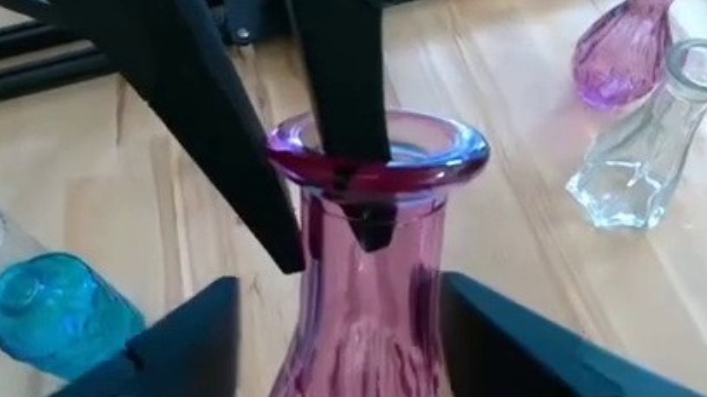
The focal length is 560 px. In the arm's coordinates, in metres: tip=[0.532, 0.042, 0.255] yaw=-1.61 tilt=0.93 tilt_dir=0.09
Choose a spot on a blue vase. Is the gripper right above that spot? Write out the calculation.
Blue vase: pixel (66, 321)
Going straight down, the gripper lands at: (342, 296)
Error right in the image ≈ -0.160 m
Error up in the image ≈ 0.062 m, ignoring height (the point only appears below the landing spot because of the viewpoint)
Image right, in the arm's axes = (cos(yaw), sin(yaw)) = (cos(-1.61), sin(-1.61)) = (-0.039, -0.999)
Image up, in the arm's axes = (-sin(yaw), cos(yaw)) = (0.999, -0.039)
Move = error right × image right + error up × image up = -0.160 × (-0.039, -0.999) + 0.062 × (0.999, -0.039) = (0.068, 0.157) m
New position = tip + move = (0.532, 0.042) + (0.068, 0.157) = (0.600, 0.199) m
Length of the move = √(0.068² + 0.157²) = 0.171 m
Lined up (within 0.02 m)? 0.171 ≥ 0.02, so no
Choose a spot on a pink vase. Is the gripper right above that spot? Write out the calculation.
Pink vase: pixel (626, 42)
Going straight down, the gripper lands at: (342, 296)
Error right in the image ≈ 0.183 m
Error up in the image ≈ 0.243 m
Image right, in the arm's axes = (cos(yaw), sin(yaw)) = (cos(-1.61), sin(-1.61)) = (-0.039, -0.999)
Image up, in the arm's axes = (-sin(yaw), cos(yaw)) = (0.999, -0.039)
Move = error right × image right + error up × image up = 0.183 × (-0.039, -0.999) + 0.243 × (0.999, -0.039) = (0.236, -0.192) m
New position = tip + move = (0.532, 0.042) + (0.236, -0.192) = (0.768, -0.150) m
Length of the move = √(0.236² + (-0.192)²) = 0.304 m
Lined up (within 0.02 m)? 0.304 ≥ 0.02, so no
